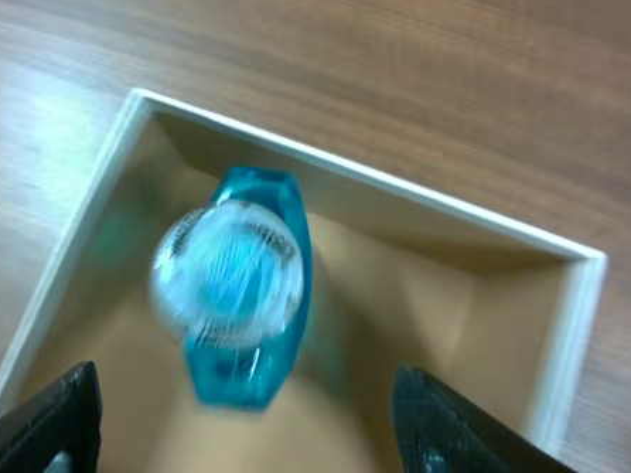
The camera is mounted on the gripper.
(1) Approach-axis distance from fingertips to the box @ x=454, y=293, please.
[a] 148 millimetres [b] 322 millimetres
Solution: [a]
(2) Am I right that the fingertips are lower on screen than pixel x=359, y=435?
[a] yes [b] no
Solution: [b]
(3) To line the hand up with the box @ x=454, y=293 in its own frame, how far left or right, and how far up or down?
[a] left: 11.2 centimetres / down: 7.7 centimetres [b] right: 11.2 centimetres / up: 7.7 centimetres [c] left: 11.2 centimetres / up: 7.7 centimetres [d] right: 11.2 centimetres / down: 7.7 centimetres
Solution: [d]
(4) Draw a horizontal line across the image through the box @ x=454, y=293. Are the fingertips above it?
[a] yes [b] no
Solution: [b]
